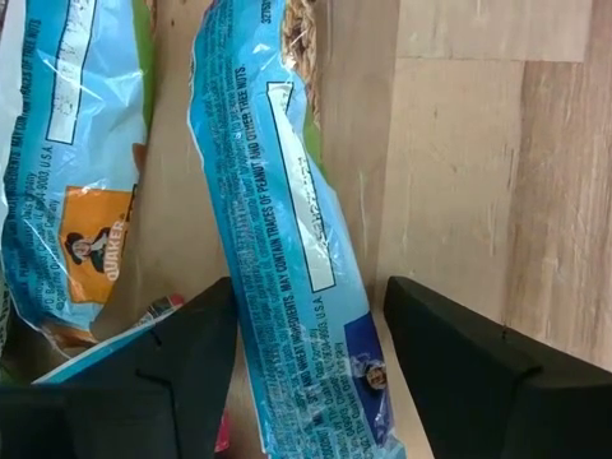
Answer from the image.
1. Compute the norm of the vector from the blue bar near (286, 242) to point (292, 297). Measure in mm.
11 millimetres.
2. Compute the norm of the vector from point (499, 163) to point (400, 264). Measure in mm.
33 millimetres.
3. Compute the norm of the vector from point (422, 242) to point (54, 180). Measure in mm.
88 millimetres.
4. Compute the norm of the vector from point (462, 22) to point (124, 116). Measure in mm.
82 millimetres.
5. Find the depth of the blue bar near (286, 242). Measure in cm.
8 centimetres.
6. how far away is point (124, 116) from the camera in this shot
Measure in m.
0.10 metres.
